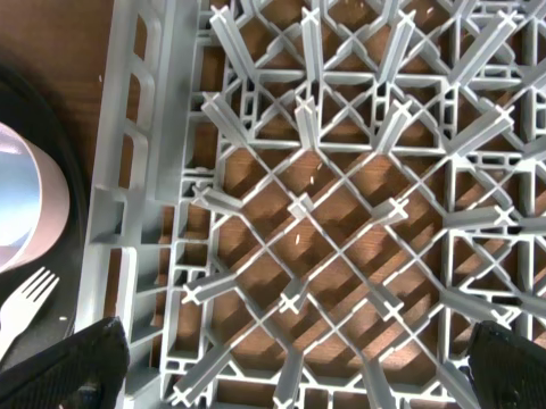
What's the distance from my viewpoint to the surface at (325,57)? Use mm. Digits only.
284
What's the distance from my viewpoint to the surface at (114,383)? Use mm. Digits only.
92
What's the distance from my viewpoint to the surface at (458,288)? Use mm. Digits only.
241
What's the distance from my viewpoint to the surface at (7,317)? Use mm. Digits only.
314
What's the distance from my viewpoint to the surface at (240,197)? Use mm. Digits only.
283
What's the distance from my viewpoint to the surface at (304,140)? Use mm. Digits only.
247
